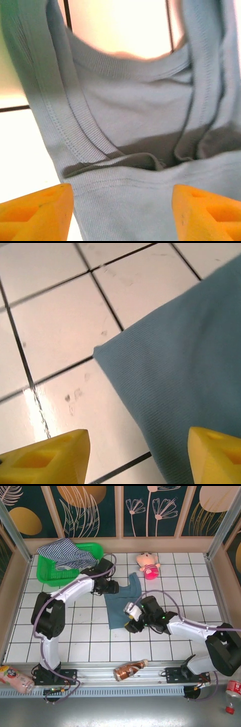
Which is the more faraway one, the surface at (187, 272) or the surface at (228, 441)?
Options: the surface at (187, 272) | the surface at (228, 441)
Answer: the surface at (187, 272)
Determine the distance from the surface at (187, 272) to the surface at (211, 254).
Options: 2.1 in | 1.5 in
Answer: 1.5 in
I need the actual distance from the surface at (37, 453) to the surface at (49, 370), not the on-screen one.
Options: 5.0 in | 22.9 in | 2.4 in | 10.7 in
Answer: 5.0 in
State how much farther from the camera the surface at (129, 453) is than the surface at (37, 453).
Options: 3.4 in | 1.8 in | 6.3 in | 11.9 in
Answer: 3.4 in
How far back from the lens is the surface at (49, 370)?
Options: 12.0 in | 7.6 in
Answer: 7.6 in
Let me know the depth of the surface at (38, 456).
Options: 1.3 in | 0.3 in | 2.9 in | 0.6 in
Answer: 2.9 in
